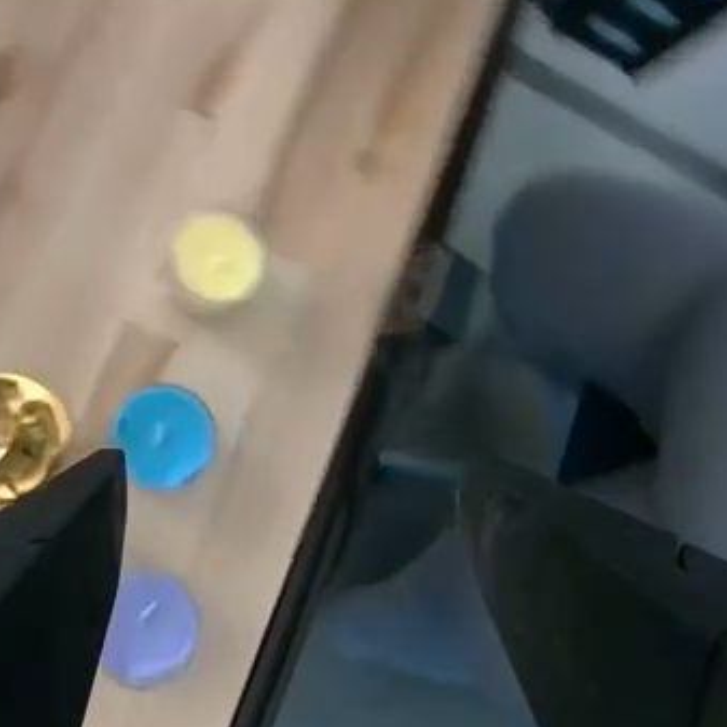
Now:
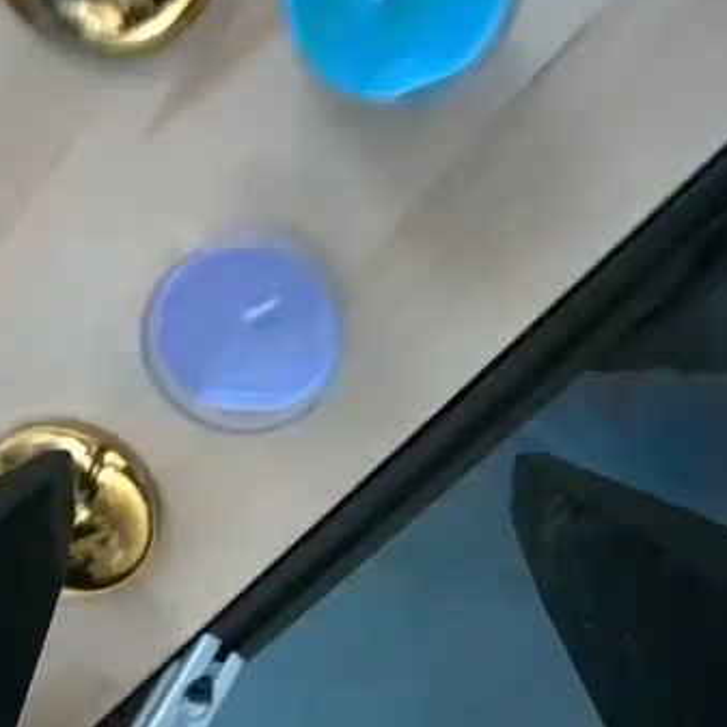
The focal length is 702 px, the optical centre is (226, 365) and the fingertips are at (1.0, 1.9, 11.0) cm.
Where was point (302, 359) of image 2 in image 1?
[177, 629]
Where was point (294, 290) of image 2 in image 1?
[161, 593]
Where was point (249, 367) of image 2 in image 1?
[150, 644]
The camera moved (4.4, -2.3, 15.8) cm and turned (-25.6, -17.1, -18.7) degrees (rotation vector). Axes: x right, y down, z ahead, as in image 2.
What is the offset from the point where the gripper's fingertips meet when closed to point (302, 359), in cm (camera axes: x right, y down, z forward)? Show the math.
In image 1: (177, 629)
Lens distortion: small
With the camera's turn undone = (177, 629) rotated by (25.6, 17.1, 18.7) degrees = (357, 314)
Shift in x = 357 - 302 = 55 px
Pixels from centre = 357 - 226 = 131 px
Depth = (focal length * move right - pixels from centre * move ahead) / shift = (702 * 4.4 - 131 * 15.8) / 55 = (3088.8 - 2069.8) / 55 = 1019 / 55 = 18.5 cm
Right of the camera = (x - centre x) * depth / focal length = (302 - 226) * 18.5 / 702 = 2.0 cm
Down from the camera = (y - centre y) * depth / focal length = (359 - 365) * 18.5 / 702 = -0.2 cm
Offset = (right, down, depth) - fingertips = (2.0, -0.2, 18.5) - (1.0, 1.9, 11.0) = (1.0, -2.1, 7.5) cm
Between the fingers? no
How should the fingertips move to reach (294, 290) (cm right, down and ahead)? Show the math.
In image 1: (161, 593)
Lens distortion: small
With the camera's turn undone = (161, 593) rotated by (25.6, 17.1, 18.7) degrees = (354, 278)
Shift in x = 354 - 294 = 60 px
Pixels from centre = 354 - 226 = 128 px
Depth = (focal length * move right - pixels from centre * move ahead) / shift = (702 * 4.4 - 128 * 15.8) / 60 = (3088.8 - 2022.4) / 60 = 1066.4 / 60 = 17.8 cm
Right of the camera = (x - centre x) * depth / focal length = (294 - 226) * 17.8 / 702 = 1.7 cm
Down from the camera = (y - centre y) * depth / focal length = (290 - 365) * 17.8 / 702 = -1.9 cm
Offset = (right, down, depth) - fingertips = (1.7, -1.9, 17.8) - (1.0, 1.9, 11.0) = (0.7, -3.8, 6.8) cm
Between the fingers? no
